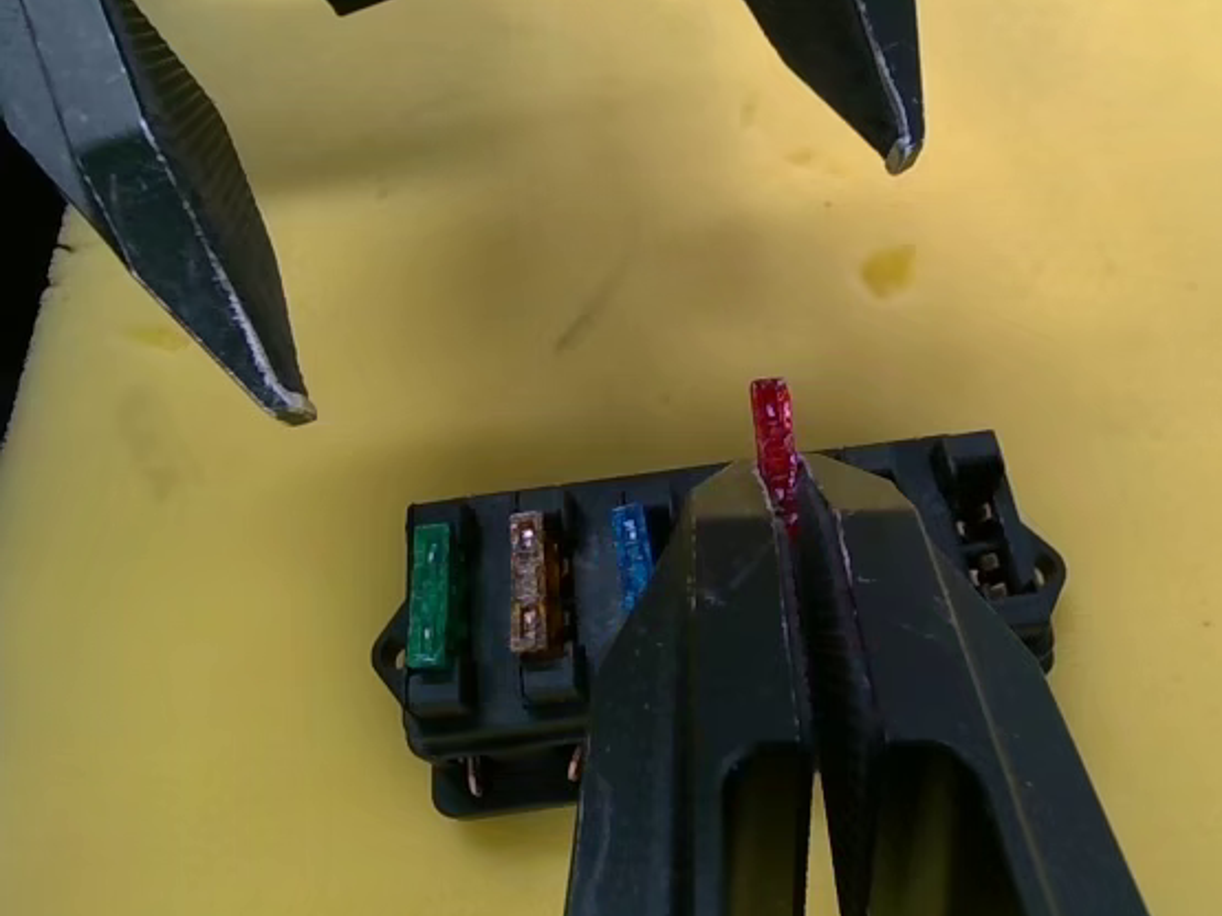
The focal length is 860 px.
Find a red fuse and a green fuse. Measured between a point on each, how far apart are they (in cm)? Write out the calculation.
Red fuse: at (771, 397), depth ~ 11.5 cm
Green fuse: at (432, 553), depth ~ 12.0 cm
Offset across the image ~ 5.2 cm
Depth offset = 12.0 - 11.5 = 0.5 cm
Total distance = sqrt(offset across the image**2 + depth offset**2) = sqrt(5.2**2 + 0.5**2) = 5.2 cm
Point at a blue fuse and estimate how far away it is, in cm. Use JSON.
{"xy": [628, 518], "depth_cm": 12.0}
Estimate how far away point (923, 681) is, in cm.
6.3
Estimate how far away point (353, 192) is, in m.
0.196
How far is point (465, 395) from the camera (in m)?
0.169
